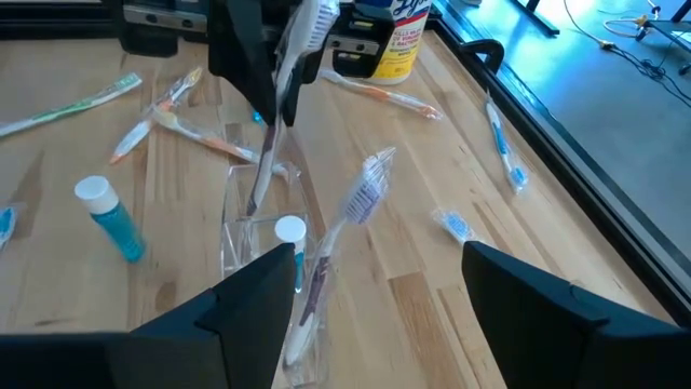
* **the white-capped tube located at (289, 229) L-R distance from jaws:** 56 mm left
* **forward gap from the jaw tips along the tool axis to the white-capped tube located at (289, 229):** 131 mm
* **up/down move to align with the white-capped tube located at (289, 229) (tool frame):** 57 mm down
